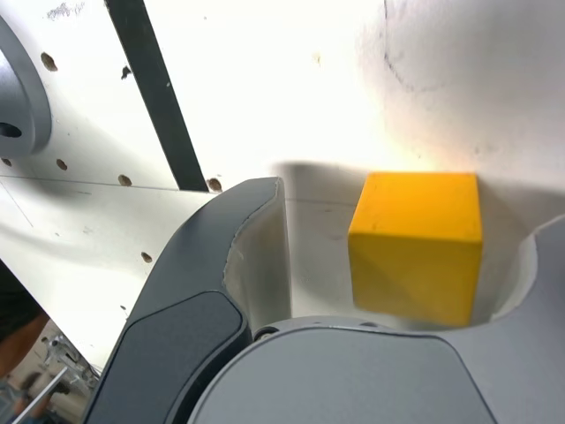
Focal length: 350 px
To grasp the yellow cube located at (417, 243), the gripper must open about 39 mm.
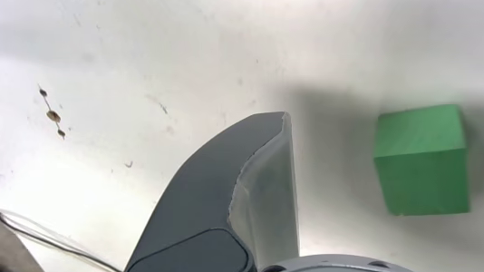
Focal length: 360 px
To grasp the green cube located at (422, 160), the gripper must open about 40 mm.
